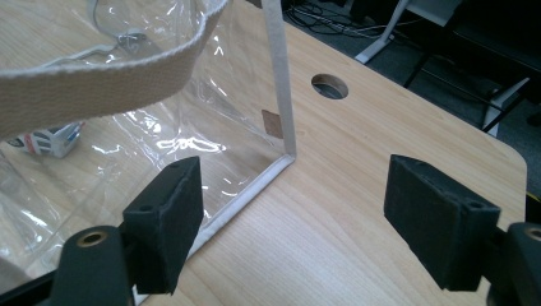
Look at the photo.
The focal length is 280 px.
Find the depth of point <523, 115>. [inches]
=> 60.6 inches
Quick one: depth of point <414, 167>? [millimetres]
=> 87 millimetres
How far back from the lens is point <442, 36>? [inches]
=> 46.3 inches
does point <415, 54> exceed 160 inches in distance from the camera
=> No
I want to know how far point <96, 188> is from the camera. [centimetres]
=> 21.4 centimetres
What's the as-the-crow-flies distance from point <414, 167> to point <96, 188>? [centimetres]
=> 22.2 centimetres
